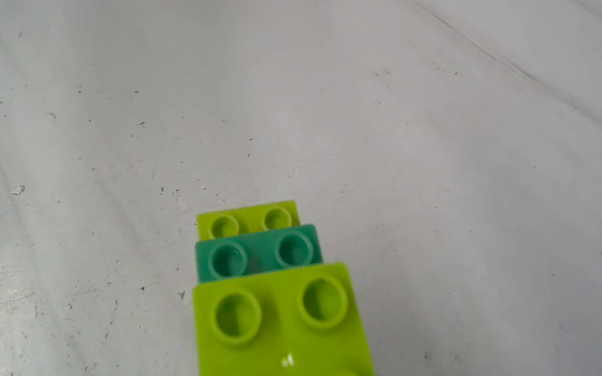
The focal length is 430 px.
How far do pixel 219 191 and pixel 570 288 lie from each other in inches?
7.55

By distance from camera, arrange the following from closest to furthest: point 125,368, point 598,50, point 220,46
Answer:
point 125,368
point 220,46
point 598,50

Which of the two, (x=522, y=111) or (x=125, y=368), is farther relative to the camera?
(x=522, y=111)

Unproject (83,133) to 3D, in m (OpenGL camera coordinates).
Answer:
(-0.135, 0.032, -0.248)

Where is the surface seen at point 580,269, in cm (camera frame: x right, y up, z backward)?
(14.6, -4.0, -24.6)

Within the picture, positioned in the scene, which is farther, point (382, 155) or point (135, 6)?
point (135, 6)

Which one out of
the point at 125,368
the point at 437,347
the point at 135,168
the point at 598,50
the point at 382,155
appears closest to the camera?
the point at 125,368

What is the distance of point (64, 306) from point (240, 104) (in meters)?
0.147

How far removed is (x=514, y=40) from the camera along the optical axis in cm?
32.0

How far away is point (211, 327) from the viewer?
0.082 m

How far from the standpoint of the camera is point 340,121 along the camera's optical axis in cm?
27.2

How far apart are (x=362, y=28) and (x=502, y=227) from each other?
157 millimetres

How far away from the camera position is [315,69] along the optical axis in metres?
0.289

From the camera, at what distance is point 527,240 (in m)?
0.250

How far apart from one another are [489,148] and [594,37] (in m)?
0.137

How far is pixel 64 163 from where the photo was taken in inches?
9.38

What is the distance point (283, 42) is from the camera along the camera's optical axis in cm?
29.7

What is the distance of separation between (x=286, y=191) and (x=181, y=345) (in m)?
0.094

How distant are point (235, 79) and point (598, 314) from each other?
0.235m

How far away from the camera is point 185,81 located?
10.74 inches

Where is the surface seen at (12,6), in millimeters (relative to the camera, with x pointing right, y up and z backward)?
(-213, 125, -287)

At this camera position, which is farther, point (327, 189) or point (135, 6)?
point (135, 6)

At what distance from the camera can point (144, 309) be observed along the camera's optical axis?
209 mm
